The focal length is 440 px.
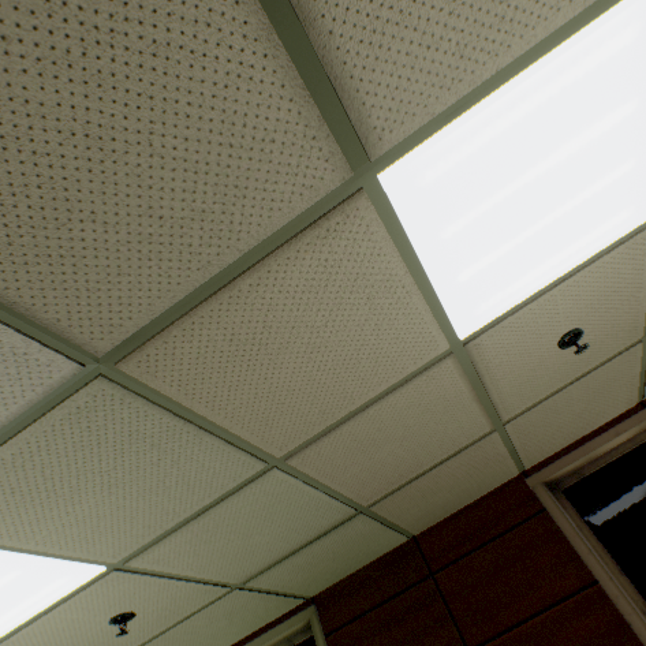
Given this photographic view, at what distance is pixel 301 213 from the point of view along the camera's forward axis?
1268 millimetres

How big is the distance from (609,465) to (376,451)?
2.13 meters

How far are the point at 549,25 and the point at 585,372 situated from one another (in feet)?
6.76

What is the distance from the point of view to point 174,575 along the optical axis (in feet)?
8.32

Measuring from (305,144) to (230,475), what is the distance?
152 centimetres

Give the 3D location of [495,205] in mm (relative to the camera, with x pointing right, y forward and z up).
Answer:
(586, 1472, 399)

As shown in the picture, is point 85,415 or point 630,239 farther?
point 630,239

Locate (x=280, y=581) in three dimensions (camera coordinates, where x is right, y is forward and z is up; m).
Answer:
(-0.30, 3.13, -1.84)

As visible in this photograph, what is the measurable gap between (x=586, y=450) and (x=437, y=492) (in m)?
1.20

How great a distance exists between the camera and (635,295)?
2172 millimetres

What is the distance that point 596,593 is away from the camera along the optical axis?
2790mm

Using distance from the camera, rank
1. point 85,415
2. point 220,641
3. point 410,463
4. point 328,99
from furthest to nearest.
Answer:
point 220,641 → point 410,463 → point 85,415 → point 328,99

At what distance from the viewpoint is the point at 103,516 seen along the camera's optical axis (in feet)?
6.25

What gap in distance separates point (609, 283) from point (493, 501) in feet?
6.75

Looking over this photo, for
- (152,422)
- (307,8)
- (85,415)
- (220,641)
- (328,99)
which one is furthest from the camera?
(220,641)

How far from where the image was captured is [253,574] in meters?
2.88

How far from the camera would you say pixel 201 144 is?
104 centimetres

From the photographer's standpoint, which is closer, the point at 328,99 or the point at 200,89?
the point at 200,89

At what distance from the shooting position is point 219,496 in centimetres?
213

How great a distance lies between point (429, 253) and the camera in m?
1.52

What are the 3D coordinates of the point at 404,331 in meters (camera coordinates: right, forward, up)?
(0.33, 1.75, -0.03)

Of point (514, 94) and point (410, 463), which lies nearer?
point (514, 94)

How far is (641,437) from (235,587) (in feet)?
10.3
